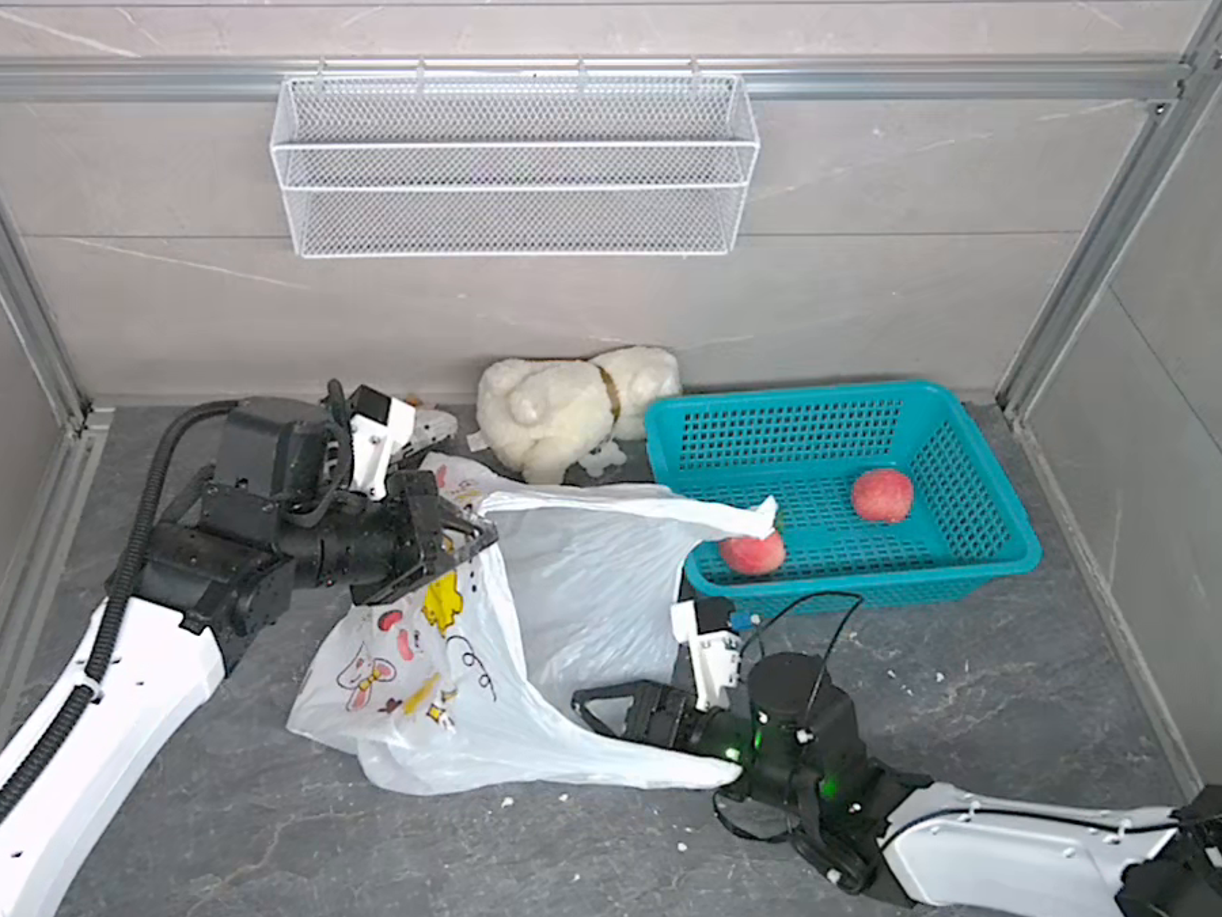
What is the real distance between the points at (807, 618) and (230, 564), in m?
0.68
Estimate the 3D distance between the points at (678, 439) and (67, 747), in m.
0.78
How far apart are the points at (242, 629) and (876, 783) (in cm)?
44.9
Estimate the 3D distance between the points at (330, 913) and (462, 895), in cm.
11.4
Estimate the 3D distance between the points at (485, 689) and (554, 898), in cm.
23.5
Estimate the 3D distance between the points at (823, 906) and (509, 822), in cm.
27.9
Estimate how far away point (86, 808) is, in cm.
46.1
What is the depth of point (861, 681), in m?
0.99
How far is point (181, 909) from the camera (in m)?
0.85
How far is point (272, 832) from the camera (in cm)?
89.5
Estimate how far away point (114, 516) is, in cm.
112.7
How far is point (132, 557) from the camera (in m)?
0.54
